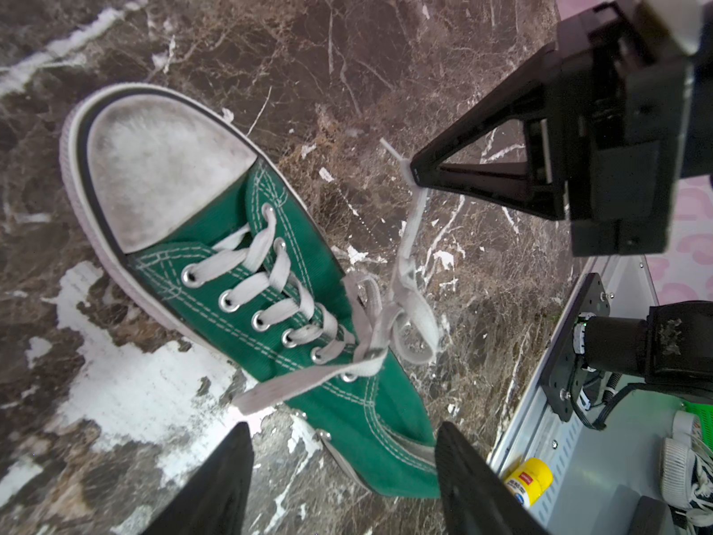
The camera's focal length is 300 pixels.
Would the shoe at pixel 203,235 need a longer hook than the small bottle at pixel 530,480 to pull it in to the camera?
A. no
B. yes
A.
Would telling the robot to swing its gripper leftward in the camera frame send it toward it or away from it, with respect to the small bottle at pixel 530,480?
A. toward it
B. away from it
B.
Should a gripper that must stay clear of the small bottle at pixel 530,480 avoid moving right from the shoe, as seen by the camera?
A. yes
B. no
A.
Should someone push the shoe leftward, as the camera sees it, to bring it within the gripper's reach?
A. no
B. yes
A.
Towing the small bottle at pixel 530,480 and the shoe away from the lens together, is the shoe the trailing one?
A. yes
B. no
A.
